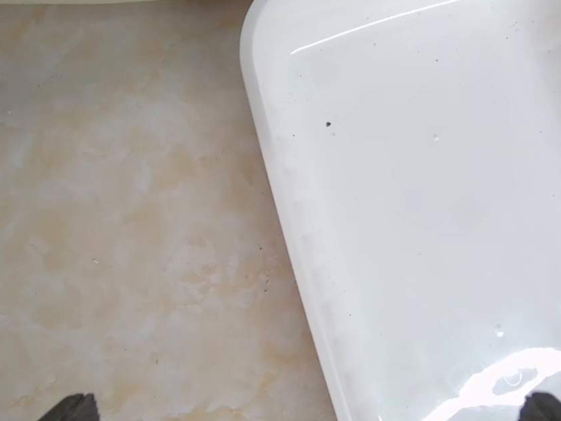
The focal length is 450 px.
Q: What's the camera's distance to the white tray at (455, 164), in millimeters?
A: Approximately 317 mm.
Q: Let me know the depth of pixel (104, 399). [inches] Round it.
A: Approximately 12 in.
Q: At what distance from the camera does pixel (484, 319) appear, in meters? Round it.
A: Approximately 0.32 m.
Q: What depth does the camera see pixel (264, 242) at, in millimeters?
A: Approximately 313 mm.
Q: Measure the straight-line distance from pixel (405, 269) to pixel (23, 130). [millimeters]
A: Approximately 275 mm.
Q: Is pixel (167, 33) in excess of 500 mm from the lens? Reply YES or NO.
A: NO.
